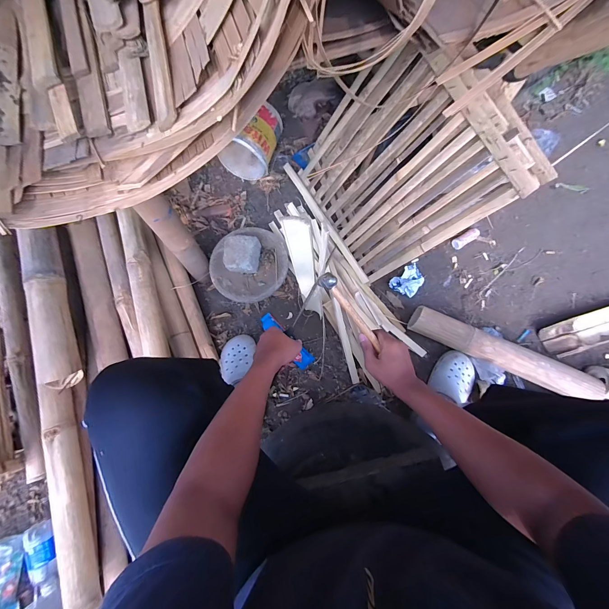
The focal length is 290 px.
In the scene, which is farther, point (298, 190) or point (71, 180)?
point (298, 190)

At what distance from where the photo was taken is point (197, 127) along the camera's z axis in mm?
273

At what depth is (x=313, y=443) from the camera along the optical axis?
0.66m

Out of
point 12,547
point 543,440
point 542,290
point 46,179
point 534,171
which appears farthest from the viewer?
point 542,290

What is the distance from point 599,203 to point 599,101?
0.39 meters

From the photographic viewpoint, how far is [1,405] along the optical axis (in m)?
0.70

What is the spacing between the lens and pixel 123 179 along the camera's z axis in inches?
12.74

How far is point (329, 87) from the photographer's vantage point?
0.98 m

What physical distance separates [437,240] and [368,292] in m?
0.26

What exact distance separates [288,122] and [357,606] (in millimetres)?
1329

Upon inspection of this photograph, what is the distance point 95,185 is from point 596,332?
126.4 cm

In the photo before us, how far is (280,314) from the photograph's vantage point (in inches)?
36.85

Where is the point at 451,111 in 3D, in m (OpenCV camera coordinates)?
(0.204, -0.269, 0.400)

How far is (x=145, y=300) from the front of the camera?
2.477 ft

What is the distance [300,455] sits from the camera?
0.65 m

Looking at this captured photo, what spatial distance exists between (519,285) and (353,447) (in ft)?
2.44

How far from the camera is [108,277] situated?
2.677 ft

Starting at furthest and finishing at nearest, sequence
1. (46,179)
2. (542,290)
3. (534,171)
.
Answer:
(542,290)
(534,171)
(46,179)

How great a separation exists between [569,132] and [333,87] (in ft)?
2.85

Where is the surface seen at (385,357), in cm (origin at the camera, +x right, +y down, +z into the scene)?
(15.0, 9.7, 53.1)

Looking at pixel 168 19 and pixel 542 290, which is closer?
pixel 168 19

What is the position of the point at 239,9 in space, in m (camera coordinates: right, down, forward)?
(-0.058, -0.265, 0.259)
